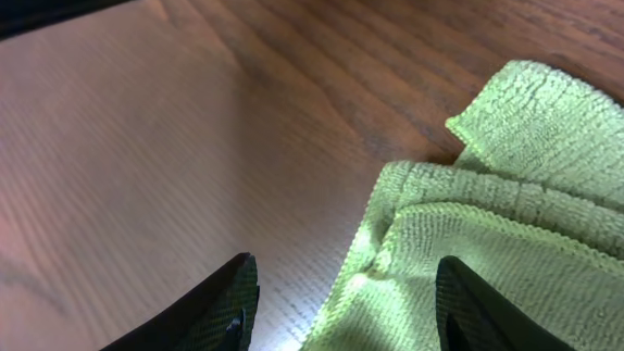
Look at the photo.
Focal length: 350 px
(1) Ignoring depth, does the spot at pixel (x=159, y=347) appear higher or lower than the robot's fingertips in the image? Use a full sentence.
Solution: The spot at pixel (x=159, y=347) is lower in the image.
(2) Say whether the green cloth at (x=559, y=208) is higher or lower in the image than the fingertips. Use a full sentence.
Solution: In the image, the green cloth at (x=559, y=208) appears higher than the fingertips.
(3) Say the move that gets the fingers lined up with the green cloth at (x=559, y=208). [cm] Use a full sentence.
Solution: The in-plane displacement between the gripper axis and the green cloth at (x=559, y=208) amounts to 7.0 cm right and 0.8 cm up.
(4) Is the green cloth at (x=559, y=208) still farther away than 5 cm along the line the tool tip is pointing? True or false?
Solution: false
